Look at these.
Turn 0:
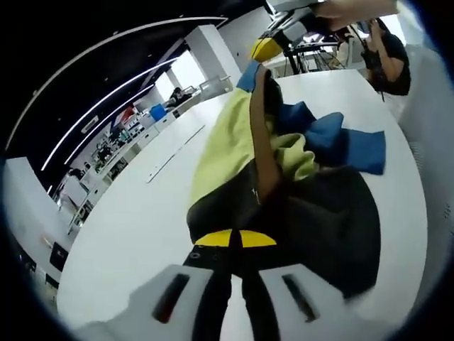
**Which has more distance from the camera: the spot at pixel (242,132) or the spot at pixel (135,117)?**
The spot at pixel (135,117).

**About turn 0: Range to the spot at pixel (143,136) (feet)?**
6.4 feet.

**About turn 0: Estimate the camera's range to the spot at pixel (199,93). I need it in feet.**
8.9 feet.

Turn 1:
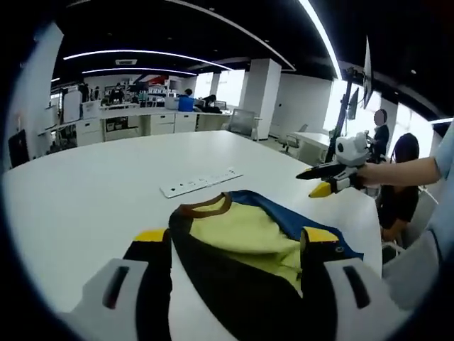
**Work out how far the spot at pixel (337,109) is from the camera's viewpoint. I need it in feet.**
11.7 feet.

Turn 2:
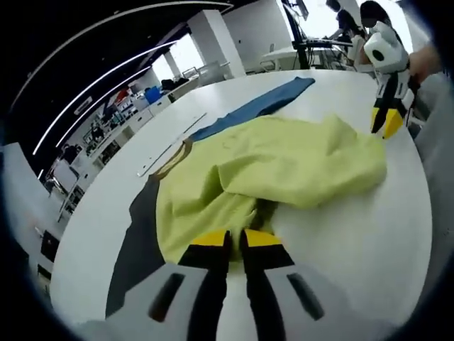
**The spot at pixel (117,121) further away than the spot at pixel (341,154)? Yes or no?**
Yes.

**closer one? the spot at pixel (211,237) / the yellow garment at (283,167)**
The spot at pixel (211,237).

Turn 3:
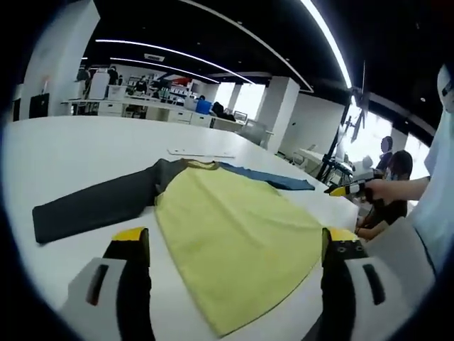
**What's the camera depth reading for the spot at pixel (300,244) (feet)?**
0.9 feet.

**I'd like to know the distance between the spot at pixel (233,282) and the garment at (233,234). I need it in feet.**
0.3 feet.

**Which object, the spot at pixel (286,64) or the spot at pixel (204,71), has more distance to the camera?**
The spot at pixel (204,71).

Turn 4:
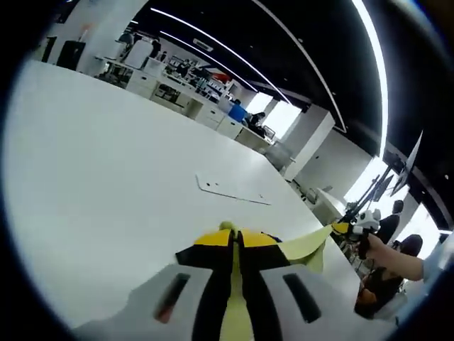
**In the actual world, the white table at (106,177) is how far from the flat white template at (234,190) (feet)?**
1.2 feet.

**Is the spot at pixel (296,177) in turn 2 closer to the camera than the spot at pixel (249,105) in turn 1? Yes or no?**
Yes.

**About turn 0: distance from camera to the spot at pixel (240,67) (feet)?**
14.1 feet.

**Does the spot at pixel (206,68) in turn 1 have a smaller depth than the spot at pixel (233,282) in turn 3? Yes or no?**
No.

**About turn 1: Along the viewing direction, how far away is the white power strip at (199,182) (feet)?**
1.5 feet.

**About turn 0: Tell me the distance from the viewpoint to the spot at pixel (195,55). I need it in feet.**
11.5 feet.

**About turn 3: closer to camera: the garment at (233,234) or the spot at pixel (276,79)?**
The garment at (233,234).

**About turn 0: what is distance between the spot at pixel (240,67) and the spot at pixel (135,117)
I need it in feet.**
14.2 feet.

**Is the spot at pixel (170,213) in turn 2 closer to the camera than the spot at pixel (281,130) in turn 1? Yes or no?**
Yes.

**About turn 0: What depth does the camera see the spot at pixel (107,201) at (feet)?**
1.7 feet.

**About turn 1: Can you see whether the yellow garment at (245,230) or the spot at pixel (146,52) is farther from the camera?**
The spot at pixel (146,52).

